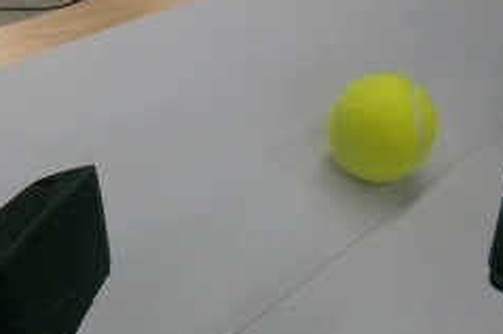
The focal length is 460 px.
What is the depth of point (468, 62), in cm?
41.2
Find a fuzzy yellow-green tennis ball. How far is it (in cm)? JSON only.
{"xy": [381, 125], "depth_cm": 26.2}
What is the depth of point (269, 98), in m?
0.357
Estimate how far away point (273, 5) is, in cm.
45.0
